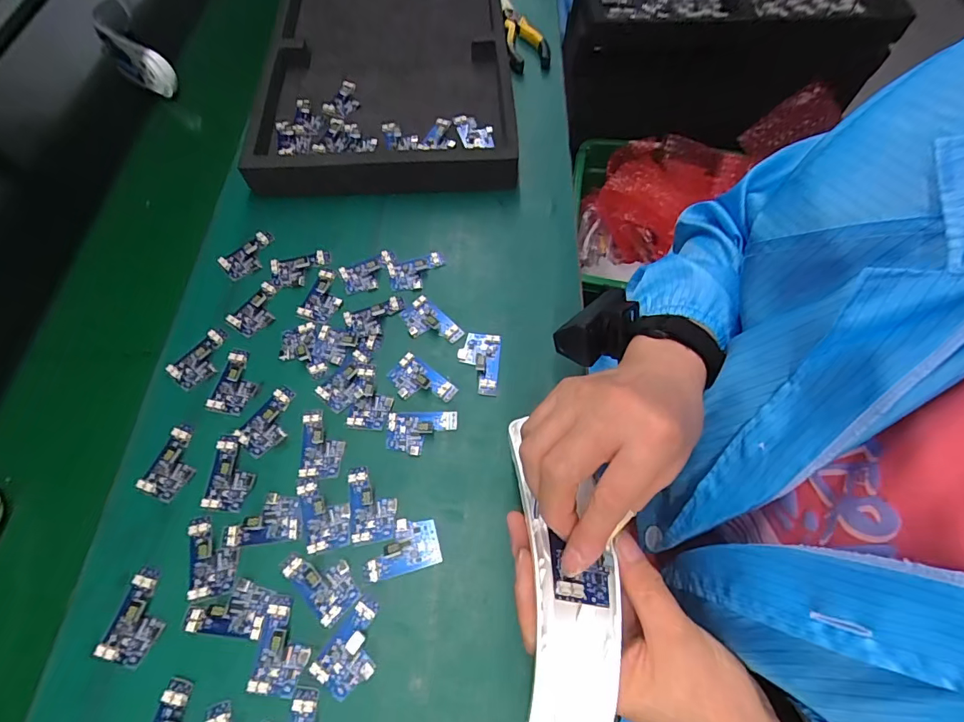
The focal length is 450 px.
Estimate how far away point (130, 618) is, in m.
0.319
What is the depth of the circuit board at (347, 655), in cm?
31.2
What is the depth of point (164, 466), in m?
0.362
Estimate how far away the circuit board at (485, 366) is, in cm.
40.9
